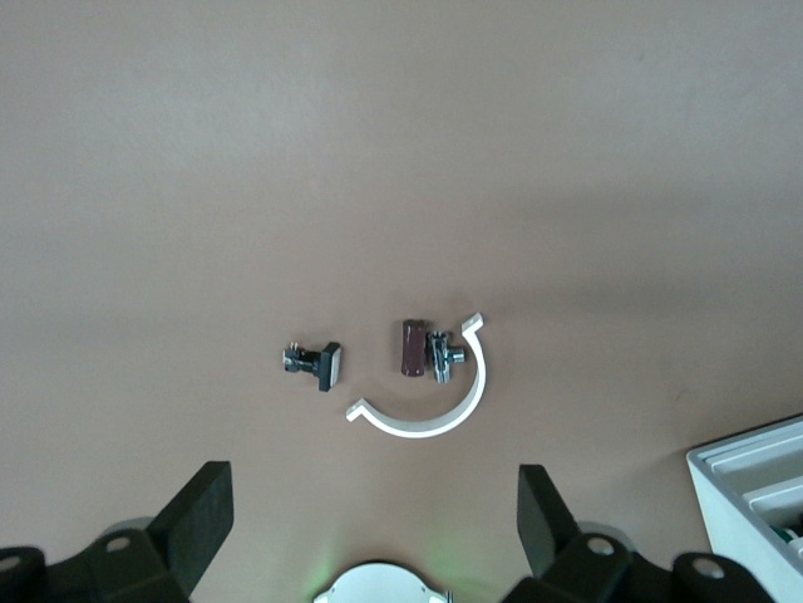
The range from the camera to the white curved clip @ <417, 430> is 59 cm.
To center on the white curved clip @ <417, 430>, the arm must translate right.
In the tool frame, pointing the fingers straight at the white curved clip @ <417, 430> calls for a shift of 2 cm right and 12 cm down.
